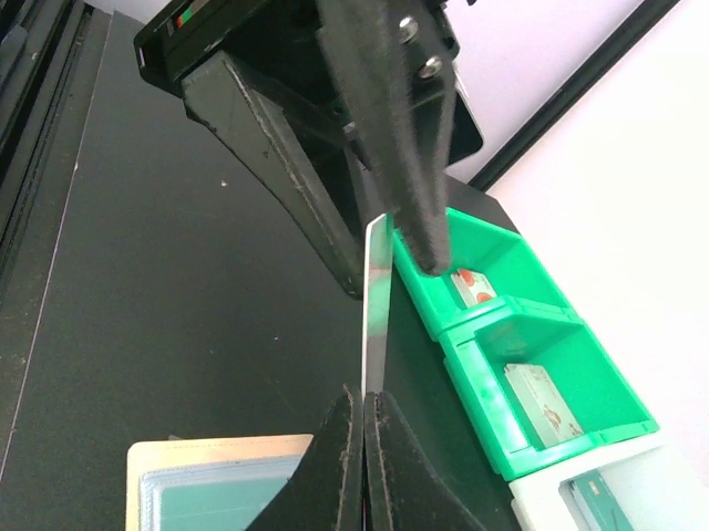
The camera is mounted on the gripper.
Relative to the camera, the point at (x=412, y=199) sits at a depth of 11 centimeters.
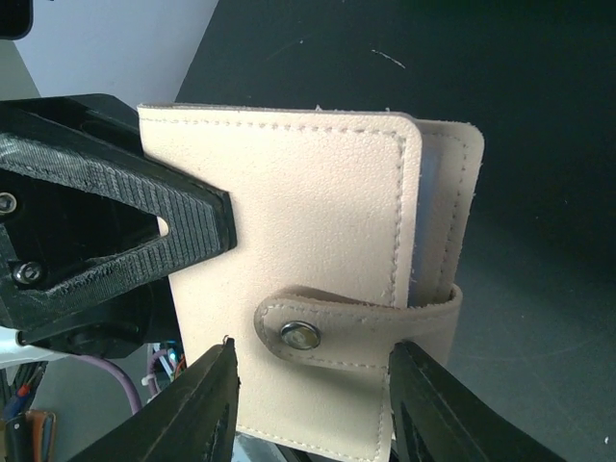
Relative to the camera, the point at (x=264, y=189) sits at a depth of 9 centimeters.
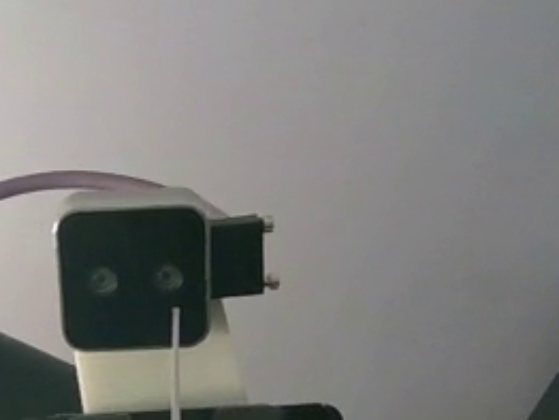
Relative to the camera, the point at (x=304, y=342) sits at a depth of 71 centimeters.
